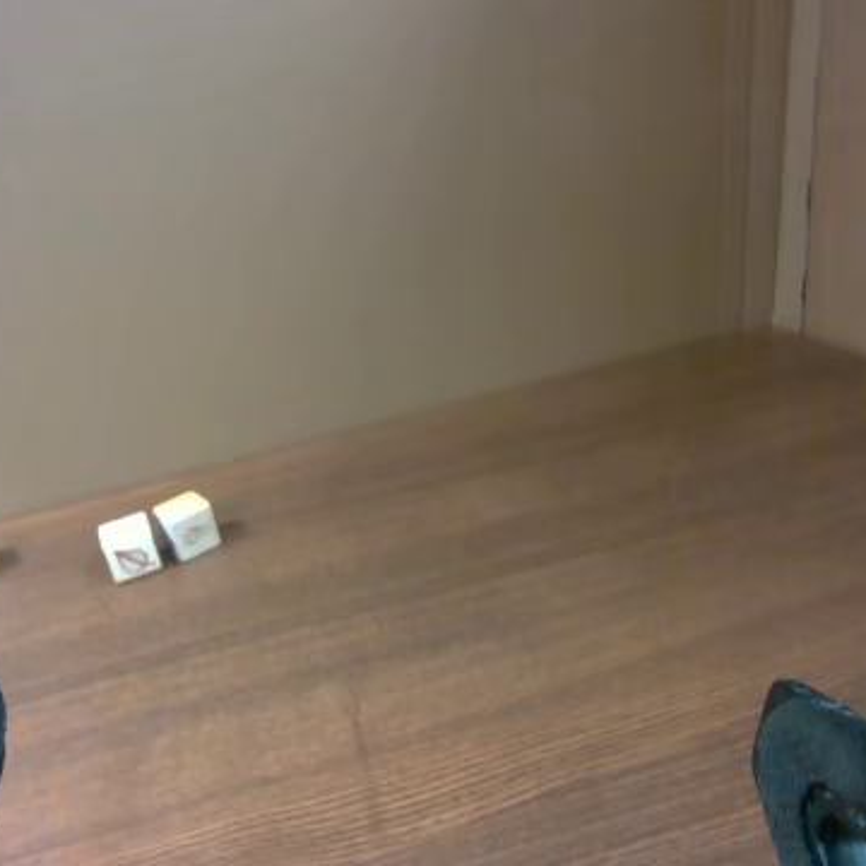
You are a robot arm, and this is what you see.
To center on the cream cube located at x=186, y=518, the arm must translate left.
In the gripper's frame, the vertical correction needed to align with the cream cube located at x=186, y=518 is 18.7 cm down.
